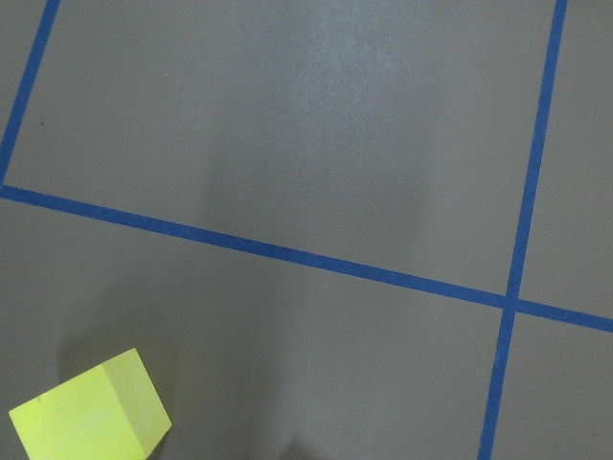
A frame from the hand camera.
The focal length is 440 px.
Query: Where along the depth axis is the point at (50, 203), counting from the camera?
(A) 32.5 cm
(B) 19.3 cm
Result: A
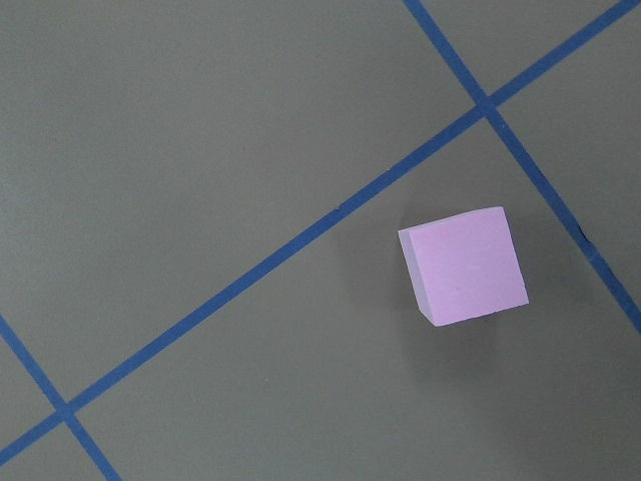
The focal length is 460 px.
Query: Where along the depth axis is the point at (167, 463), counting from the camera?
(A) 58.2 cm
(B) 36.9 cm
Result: B
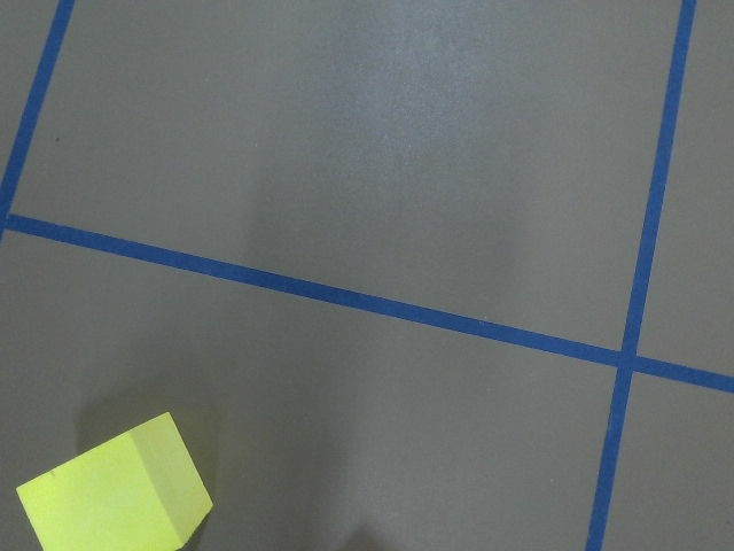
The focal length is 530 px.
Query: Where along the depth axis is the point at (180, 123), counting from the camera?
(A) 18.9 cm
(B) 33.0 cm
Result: B
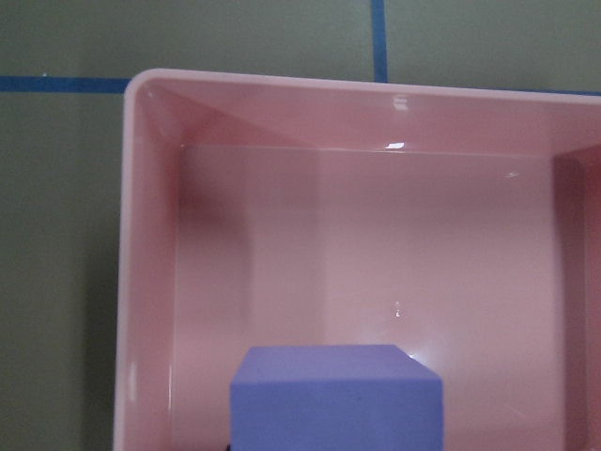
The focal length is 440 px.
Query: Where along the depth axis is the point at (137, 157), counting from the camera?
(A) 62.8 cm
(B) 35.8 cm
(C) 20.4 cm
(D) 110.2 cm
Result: C
